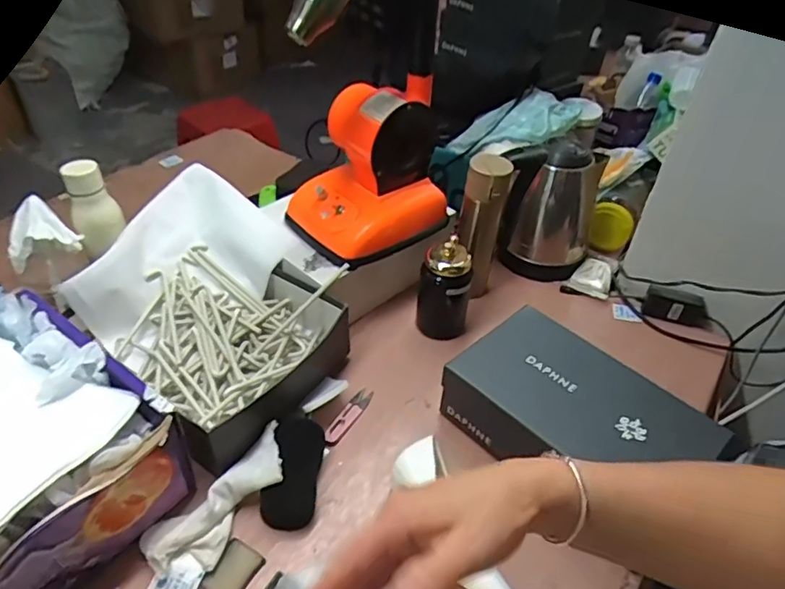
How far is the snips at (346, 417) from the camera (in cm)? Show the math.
Endpoints: (370, 391), (326, 445)
Actual span ≈ 9.3 cm
Span in the image = sqrt((370 - 326)^2 + (445 - 391)^2) = 70 px
Focal length ≈ 570 px
Distance = focal length * actual span / span in the image = 570 * 9.3 / 70 = 75.7 cm
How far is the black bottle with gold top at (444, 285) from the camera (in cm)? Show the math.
Endpoints: (455, 231), (442, 340)
Actual span ≈ 16.9 cm
Span in the image = sqrt((455 - 442)^2 + (340 - 231)^2) = 110 px
Distance = focal length * actual span / span in the image = 570 * 16.9 / 110 = 87.6 cm
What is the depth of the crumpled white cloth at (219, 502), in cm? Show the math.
Endpoints: (154, 571), (281, 460)
Actual span ≈ 19.1 cm
Span in the image = sqrt((281 - 154)^2 + (571 - 460)^2) = 169 px
Distance = focal length * actual span / span in the image = 570 * 19.1 / 169 = 64.4 cm
